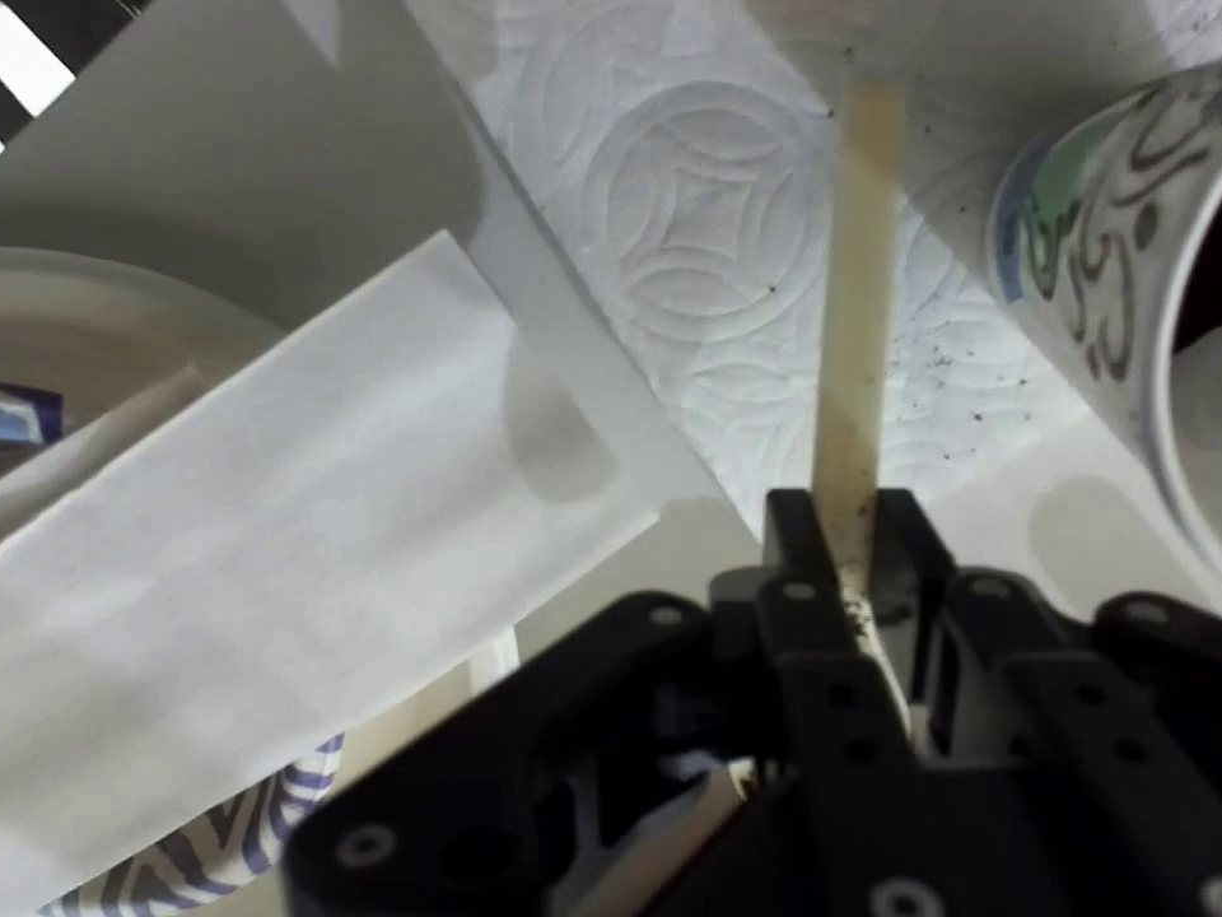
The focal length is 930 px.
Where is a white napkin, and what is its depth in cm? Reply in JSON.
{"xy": [374, 498], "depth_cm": 20.8}
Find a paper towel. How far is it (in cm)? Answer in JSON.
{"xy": [652, 99], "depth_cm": 21.1}
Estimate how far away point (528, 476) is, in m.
0.212
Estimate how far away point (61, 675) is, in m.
0.222
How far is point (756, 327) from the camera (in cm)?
22.7
